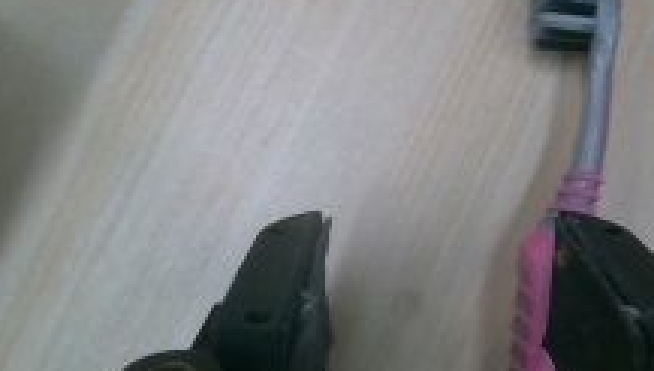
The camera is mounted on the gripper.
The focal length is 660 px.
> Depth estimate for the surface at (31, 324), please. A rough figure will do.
131 millimeters.
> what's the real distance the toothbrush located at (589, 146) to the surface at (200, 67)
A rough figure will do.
83 millimeters.
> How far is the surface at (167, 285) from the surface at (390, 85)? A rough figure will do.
63 millimeters.
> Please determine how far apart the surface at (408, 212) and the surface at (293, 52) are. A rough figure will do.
43 millimeters.
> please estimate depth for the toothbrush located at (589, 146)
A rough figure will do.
130 millimeters.
